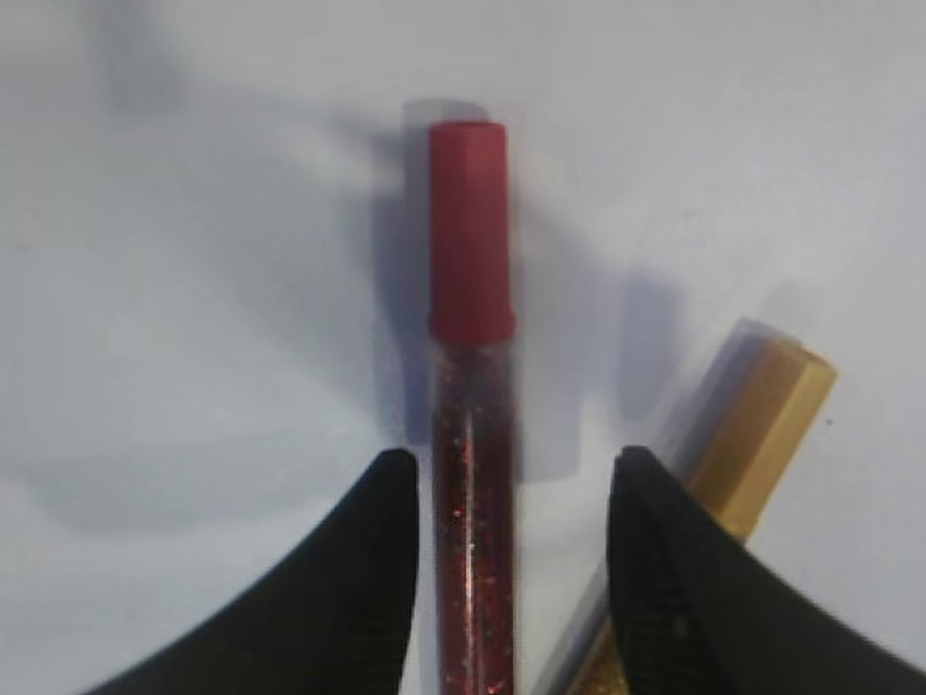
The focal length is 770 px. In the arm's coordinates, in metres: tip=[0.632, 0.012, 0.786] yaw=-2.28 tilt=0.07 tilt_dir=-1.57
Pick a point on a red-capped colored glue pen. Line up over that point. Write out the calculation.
Red-capped colored glue pen: at (471, 287)
Where the gripper would land: (514, 494)
Gap right in the picture ≈ -0.008 m
Gap up in the picture ≈ 0.037 m
Picture right, in the arm's axes = (cos(yaw), sin(yaw)) = (cos(-2.28), sin(-2.28)) = (-0.651, -0.759)
Picture up, in the arm's axes = (-sin(yaw), cos(yaw)) = (0.759, -0.651)
Move = gap right × picture right + gap up × picture up = -0.008 × (-0.651, -0.759) + 0.037 × (0.759, -0.651) = (0.033, -0.018) m
New position = tip + move = (0.632, 0.012) + (0.033, -0.018) = (0.665, -0.006) m
Length of the move = √(0.033² + (-0.018)²) = 0.038 m
Already lined up (within 0.02 m)? 0.038 ≥ 0.02, so no
